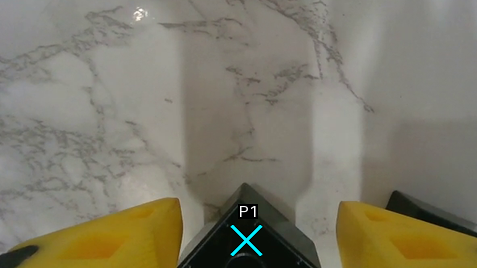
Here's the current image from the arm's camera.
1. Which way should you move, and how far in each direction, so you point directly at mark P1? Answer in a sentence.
For the TCP to aim directly at mark P1, the required in-plane correction is 0.4 centimeters to the left and 0.2 centimeters down.
